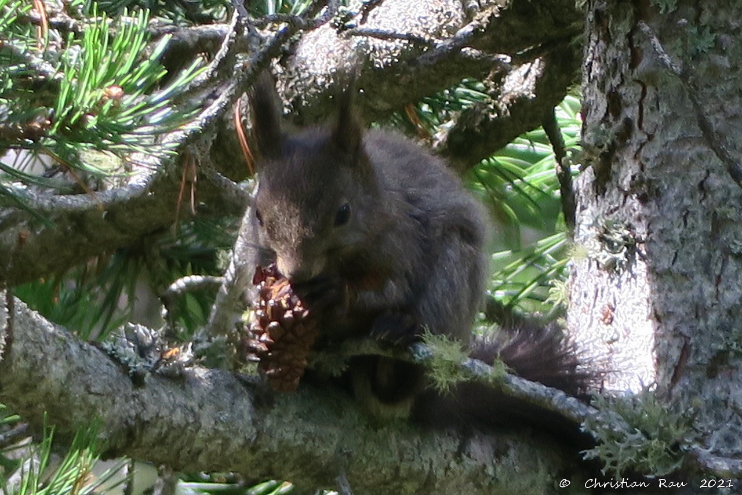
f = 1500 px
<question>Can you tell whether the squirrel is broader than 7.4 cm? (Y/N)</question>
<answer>Y.</answer>
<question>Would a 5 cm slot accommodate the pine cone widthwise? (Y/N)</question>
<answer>Y.</answer>
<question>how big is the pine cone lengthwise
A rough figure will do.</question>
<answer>6 cm or so.</answer>
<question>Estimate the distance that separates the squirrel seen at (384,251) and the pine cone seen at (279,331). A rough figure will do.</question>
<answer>I'd say 9 cm.</answer>
